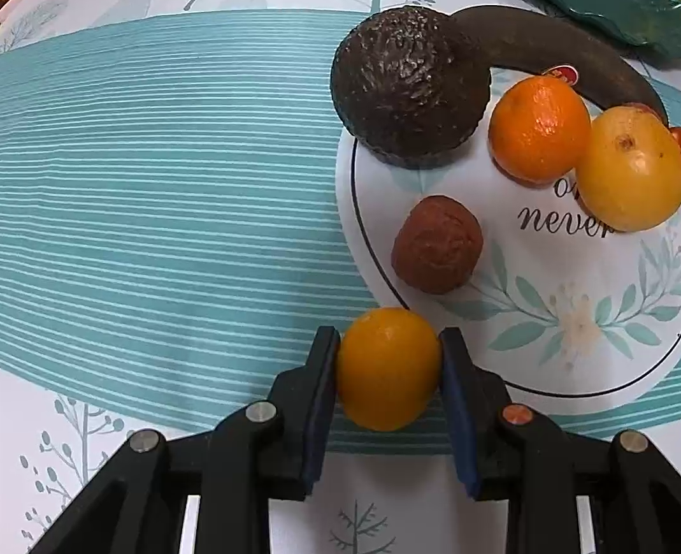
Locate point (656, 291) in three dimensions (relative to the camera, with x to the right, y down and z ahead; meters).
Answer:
(0.145, 0.010, 0.138)

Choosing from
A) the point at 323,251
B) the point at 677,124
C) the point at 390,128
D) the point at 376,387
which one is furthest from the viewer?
the point at 677,124

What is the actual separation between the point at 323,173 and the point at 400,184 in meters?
0.032

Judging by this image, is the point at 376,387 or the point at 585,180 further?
the point at 585,180

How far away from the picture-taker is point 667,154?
107mm

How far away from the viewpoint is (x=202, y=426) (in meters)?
0.123

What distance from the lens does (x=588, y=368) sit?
12.8 cm

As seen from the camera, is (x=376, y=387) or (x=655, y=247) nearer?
(x=376, y=387)

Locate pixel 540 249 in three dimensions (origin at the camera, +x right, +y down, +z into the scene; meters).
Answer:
(0.081, -0.010, 0.145)

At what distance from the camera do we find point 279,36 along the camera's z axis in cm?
18.9

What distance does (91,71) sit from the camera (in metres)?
0.185

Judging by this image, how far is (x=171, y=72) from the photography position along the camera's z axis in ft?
0.591

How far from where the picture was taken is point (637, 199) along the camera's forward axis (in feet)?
0.382

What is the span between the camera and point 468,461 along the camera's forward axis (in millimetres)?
70

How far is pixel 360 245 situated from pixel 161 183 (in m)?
0.091

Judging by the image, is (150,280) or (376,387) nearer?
(376,387)

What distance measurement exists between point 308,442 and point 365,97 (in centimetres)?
10.2

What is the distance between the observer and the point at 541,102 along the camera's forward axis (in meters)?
0.123

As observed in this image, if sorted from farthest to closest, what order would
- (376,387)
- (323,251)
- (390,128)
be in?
(323,251) > (390,128) > (376,387)

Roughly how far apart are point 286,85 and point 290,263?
0.094 meters

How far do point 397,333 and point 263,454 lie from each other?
4.9 centimetres

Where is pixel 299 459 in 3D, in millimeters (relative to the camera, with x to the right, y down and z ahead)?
(-9, 36, 71)

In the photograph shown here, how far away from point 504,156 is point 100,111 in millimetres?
206
